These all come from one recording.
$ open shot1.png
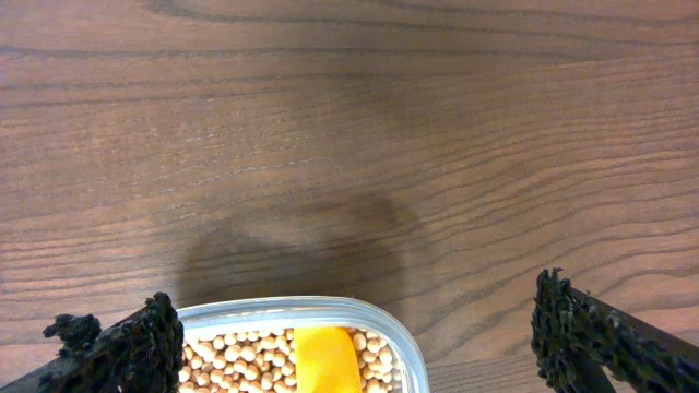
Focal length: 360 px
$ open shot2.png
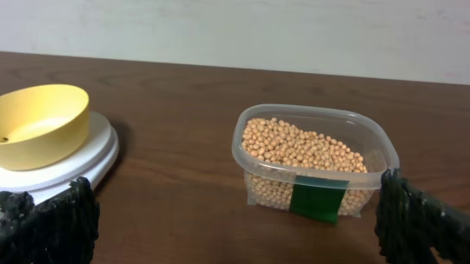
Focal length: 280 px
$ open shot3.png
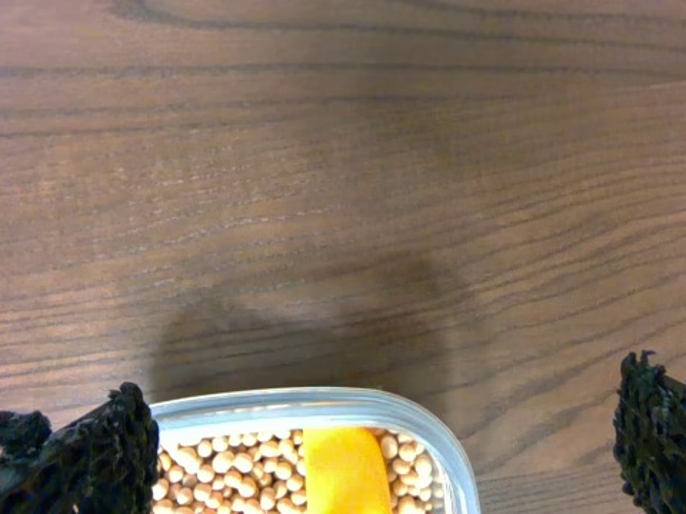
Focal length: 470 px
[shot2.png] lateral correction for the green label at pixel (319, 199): right
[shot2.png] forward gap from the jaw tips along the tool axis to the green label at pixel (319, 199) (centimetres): 13.2
